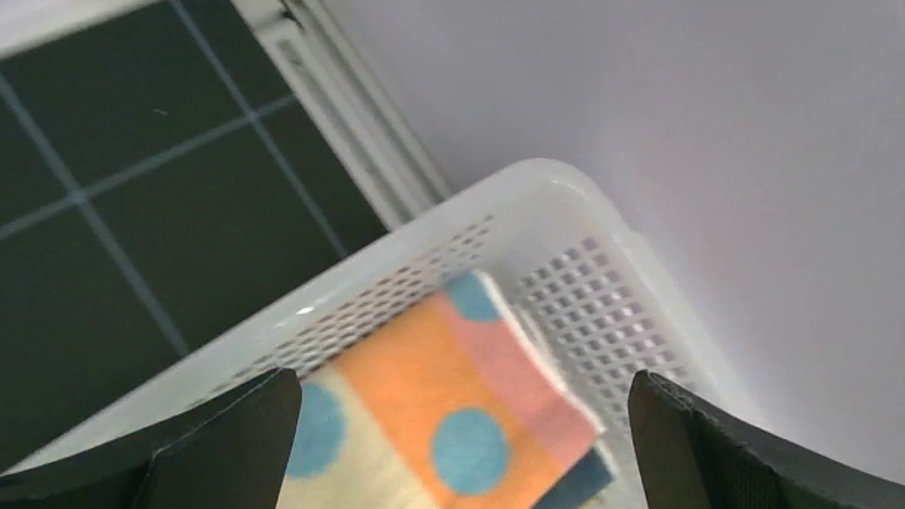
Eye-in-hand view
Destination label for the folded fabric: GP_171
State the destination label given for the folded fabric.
The destination label for the folded fabric is GP_171.

I need to center on the folded polka-dot orange-and-cream terry towel @ (395, 485). Shift left or right?
Hmm, left.

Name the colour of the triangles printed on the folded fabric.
The printed shapes are round dots, and they're blue.

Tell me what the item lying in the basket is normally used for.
It looks like a towel or cloth, which is normally used for drying or wiping things.

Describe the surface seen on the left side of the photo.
It is a dark surface marked with a grid of pale lines.

